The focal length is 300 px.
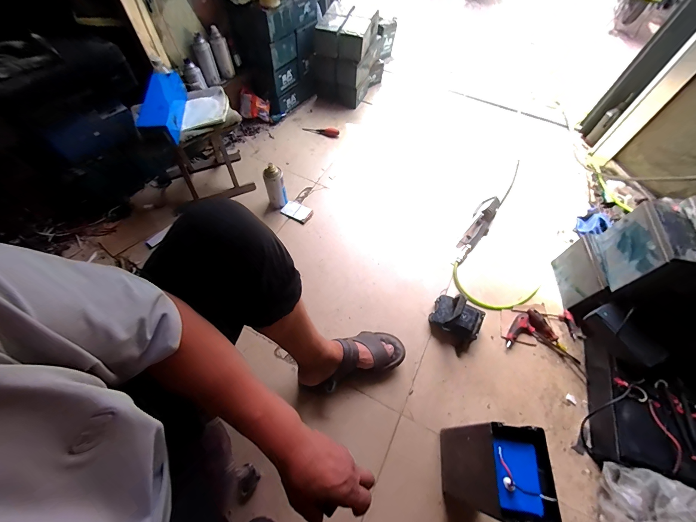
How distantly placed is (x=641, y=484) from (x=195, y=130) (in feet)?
4.579

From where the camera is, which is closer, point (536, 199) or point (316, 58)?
point (536, 199)

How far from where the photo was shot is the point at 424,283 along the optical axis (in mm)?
970

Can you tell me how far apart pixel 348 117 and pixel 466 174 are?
24.70 inches

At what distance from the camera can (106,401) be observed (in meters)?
0.212

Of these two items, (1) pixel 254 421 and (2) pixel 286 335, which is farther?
(2) pixel 286 335

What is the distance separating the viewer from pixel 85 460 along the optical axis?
0.681 ft

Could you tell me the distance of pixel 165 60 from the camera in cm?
104.0

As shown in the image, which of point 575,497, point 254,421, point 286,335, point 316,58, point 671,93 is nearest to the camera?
point 254,421

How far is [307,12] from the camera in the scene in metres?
1.270

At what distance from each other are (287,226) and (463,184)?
742mm

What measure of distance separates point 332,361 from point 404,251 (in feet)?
1.601

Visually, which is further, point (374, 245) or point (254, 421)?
point (374, 245)

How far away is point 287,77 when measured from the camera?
1307 millimetres

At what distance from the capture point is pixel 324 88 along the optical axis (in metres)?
1.441

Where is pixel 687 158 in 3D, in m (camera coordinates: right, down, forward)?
(1.147, -0.346, 1.009)

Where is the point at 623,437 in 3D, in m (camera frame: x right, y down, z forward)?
(0.641, 0.411, 0.696)

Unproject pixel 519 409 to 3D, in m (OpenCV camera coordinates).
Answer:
(0.456, 0.396, 0.797)

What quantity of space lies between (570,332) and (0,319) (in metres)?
1.159

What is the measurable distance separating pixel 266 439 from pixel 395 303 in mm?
621

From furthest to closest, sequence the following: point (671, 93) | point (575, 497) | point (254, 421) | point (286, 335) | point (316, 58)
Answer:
point (316, 58), point (671, 93), point (575, 497), point (286, 335), point (254, 421)

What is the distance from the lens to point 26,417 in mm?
163

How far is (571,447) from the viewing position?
0.763 meters
